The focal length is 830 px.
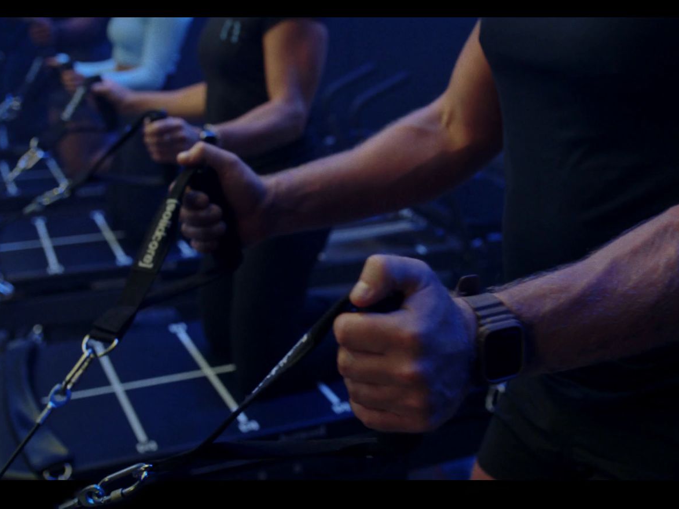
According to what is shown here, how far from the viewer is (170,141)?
2.16 m

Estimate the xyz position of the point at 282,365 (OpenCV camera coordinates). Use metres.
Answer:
(-0.07, 0.13, 0.98)

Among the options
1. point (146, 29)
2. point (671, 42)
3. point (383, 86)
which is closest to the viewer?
point (671, 42)

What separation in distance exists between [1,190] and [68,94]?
1727 millimetres

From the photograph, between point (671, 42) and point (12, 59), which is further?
point (12, 59)

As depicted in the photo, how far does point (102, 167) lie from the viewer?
5169 mm

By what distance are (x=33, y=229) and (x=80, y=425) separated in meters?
2.20

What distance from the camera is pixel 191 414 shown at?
2.76 metres

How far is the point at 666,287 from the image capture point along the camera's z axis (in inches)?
36.7

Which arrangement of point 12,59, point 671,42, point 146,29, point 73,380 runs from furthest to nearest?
1. point 12,59
2. point 146,29
3. point 73,380
4. point 671,42

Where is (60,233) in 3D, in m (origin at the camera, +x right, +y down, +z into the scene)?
(-1.50, -0.11, 4.53)

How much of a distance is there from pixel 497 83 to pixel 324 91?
20.2 feet

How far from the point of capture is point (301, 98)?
2.69 m

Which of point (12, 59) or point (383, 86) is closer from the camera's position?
point (383, 86)

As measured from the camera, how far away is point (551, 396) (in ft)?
4.54

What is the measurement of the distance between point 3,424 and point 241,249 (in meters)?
1.39

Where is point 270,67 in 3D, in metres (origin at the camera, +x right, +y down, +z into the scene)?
(-0.22, -0.60, 2.68)

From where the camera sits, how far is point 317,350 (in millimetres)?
2894

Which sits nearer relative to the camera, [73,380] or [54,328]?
[73,380]

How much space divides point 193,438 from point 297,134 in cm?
102

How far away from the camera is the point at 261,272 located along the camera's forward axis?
2.73 metres

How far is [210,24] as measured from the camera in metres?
2.90

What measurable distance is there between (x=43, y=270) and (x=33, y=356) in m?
0.95
